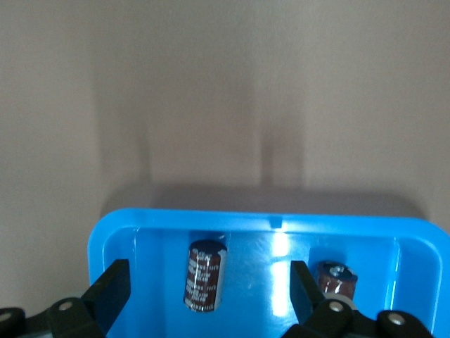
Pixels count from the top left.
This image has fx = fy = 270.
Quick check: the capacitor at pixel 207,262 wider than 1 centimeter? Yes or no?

Yes

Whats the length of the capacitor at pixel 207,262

Roughly 5.1 centimeters

